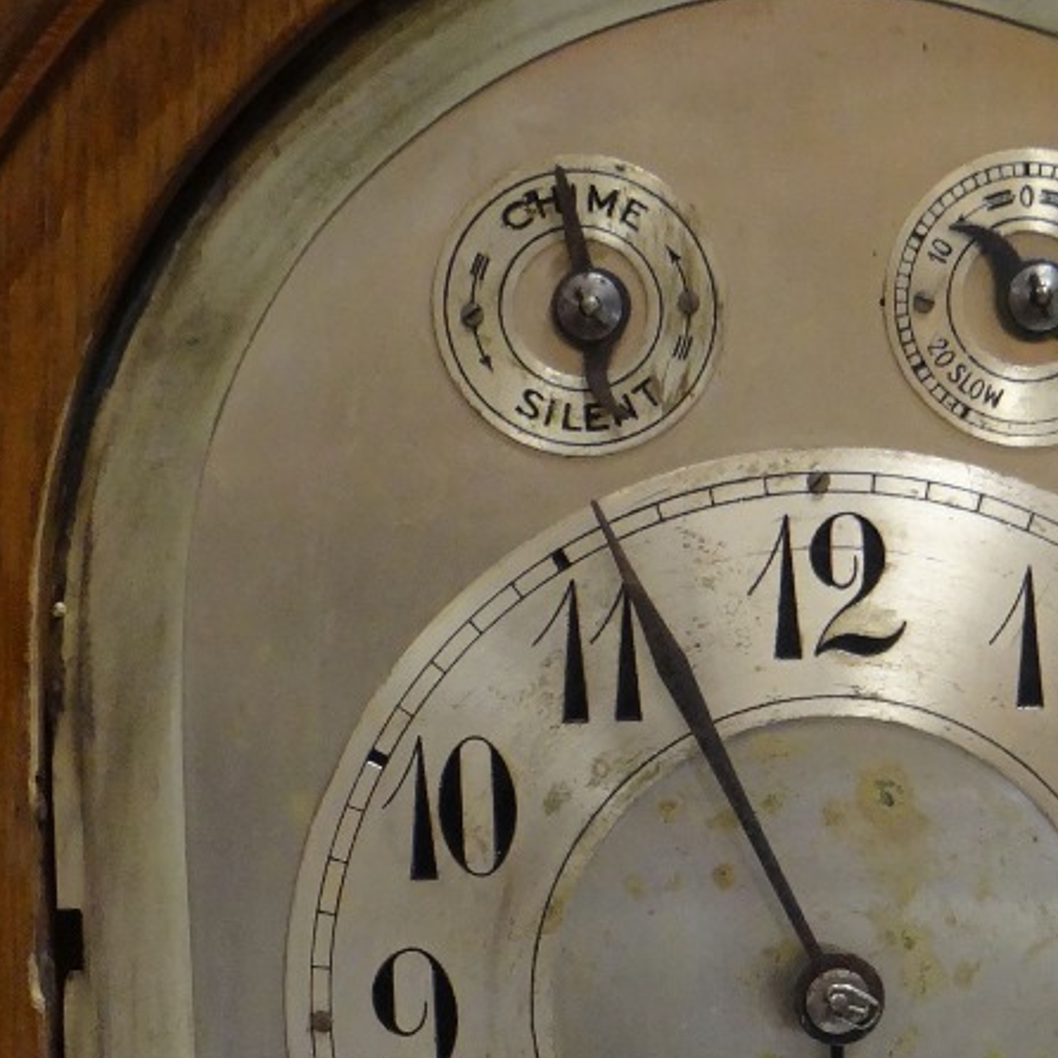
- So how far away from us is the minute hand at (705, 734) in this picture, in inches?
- 22.5 inches
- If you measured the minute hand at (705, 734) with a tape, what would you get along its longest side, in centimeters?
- 7.1 centimeters
